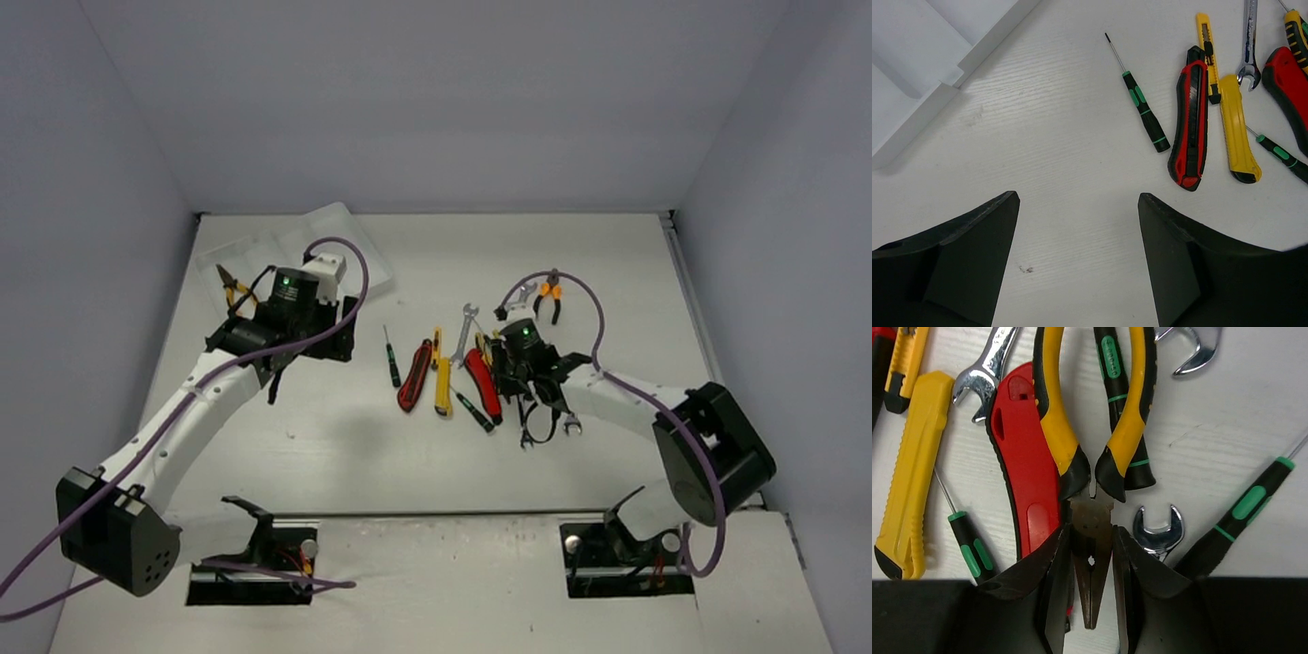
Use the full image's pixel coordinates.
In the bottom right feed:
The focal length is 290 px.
Straight-line distance, the spot at pixel x=1212, y=484 to the yellow-handled pliers located at x=1057, y=403: 9.6 centimeters.
The real-world distance between the red knife located at x=1023, y=462 and the screwdriver located at x=1250, y=500 is approximately 12.0 centimeters.
Given the yellow-handled pliers located at x=1057, y=403 and the screwdriver located at x=1250, y=500, the farther one from the lens is the screwdriver.
The camera is separated from the red knife located at x=1023, y=462 by 15.2 centimeters.
Measured from the camera, the spot at pixel x=1212, y=484 is 16.2 centimeters away.
